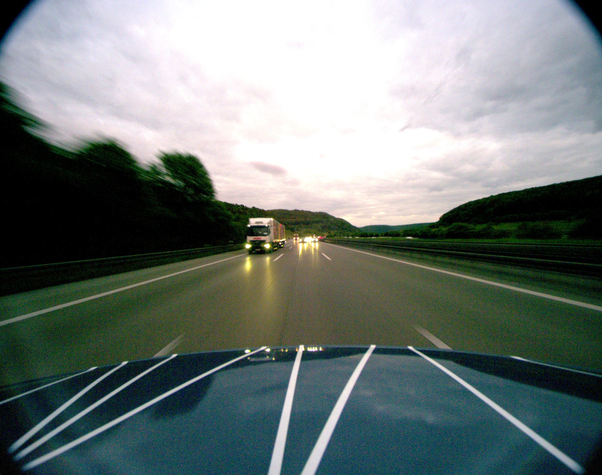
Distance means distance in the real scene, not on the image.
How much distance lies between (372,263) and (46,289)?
14761 mm

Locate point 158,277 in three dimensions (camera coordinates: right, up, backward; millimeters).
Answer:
(-6411, -1699, -9454)

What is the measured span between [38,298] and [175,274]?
167 inches

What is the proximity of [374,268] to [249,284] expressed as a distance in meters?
6.49

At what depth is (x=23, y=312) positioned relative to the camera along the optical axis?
519 centimetres

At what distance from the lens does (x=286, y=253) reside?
21.9 metres

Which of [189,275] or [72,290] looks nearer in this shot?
[72,290]

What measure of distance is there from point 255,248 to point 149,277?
11.9 meters

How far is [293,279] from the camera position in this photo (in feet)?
27.7

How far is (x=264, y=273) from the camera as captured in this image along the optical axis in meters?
10.2

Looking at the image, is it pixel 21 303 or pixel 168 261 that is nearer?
pixel 21 303

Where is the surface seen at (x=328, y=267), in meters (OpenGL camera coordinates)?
(1.48, -1.55, -11.98)

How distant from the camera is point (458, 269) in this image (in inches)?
394

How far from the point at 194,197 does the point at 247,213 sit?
3104 cm

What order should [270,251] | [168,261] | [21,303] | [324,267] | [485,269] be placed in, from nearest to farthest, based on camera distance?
[21,303], [485,269], [324,267], [168,261], [270,251]

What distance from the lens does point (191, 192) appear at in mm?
25132

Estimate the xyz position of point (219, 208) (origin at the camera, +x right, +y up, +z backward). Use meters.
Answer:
(-12.83, 4.89, -32.83)

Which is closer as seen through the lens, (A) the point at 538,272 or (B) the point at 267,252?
(A) the point at 538,272

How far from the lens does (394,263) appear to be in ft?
41.8

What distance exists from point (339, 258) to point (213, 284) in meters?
10.7

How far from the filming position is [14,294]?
678 centimetres

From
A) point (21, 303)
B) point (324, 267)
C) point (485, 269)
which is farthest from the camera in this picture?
point (324, 267)

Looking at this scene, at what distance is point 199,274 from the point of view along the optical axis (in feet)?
33.6
